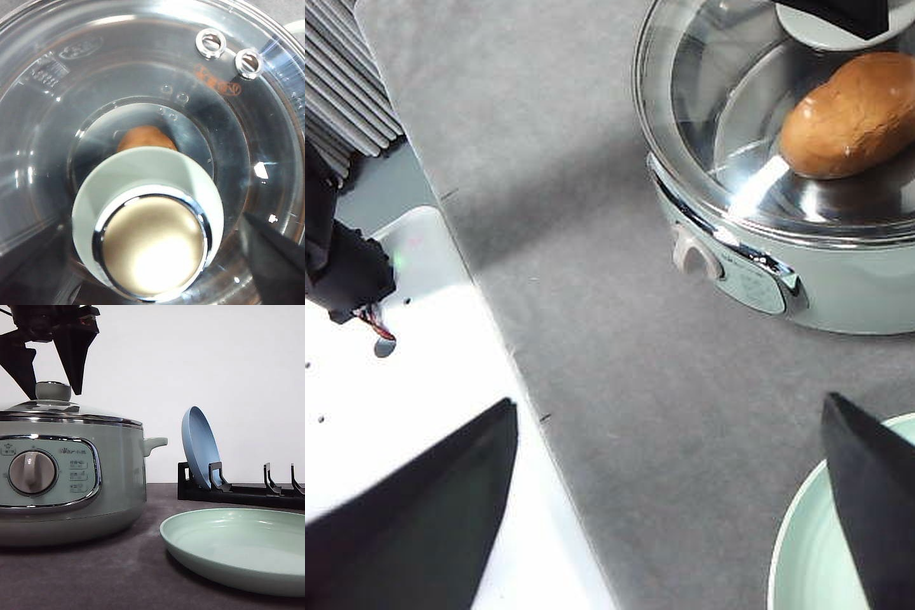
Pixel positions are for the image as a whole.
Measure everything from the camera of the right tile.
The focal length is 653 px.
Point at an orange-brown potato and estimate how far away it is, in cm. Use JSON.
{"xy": [857, 113], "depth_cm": 36.0}
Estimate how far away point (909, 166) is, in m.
0.402
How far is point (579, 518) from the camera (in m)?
0.410
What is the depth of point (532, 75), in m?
0.588
